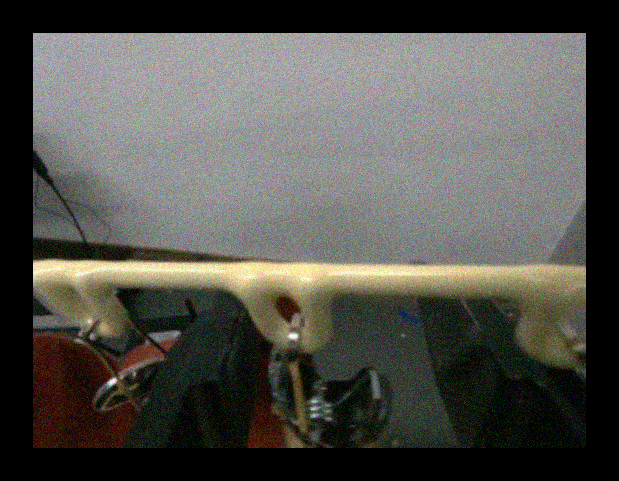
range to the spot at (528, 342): 6.2 centimetres
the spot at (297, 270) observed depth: 6.3 centimetres
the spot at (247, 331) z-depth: 7.1 centimetres
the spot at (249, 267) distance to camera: 6.6 centimetres
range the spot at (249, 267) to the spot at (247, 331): 1.5 centimetres
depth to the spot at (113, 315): 7.2 centimetres
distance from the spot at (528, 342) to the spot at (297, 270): 4.5 centimetres
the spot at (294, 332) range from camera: 6.9 centimetres
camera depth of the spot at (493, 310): 6.9 centimetres
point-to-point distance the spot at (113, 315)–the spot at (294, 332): 4.0 centimetres
